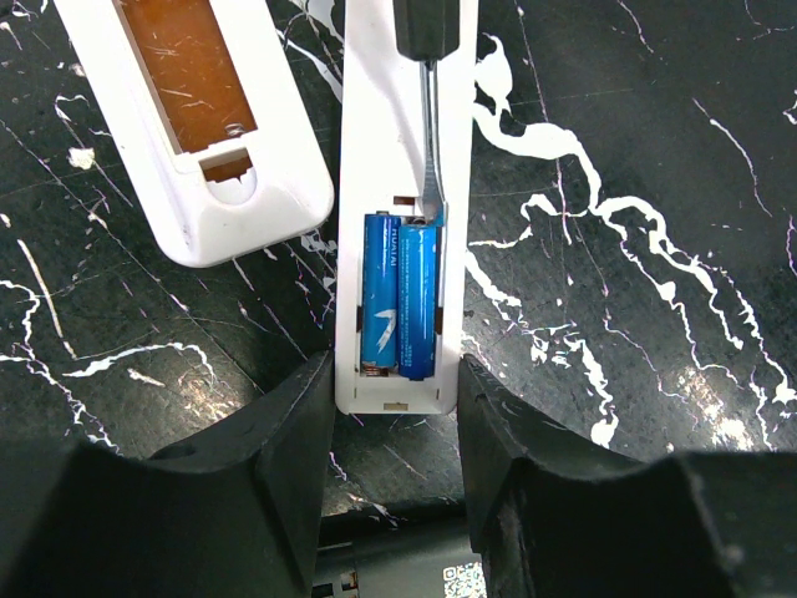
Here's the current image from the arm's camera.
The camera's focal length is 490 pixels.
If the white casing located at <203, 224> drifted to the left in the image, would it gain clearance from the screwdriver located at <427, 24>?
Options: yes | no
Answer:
yes
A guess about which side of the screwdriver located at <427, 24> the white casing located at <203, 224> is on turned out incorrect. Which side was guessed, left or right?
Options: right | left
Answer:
right
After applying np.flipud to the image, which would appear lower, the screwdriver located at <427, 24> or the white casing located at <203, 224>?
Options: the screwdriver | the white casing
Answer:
the screwdriver
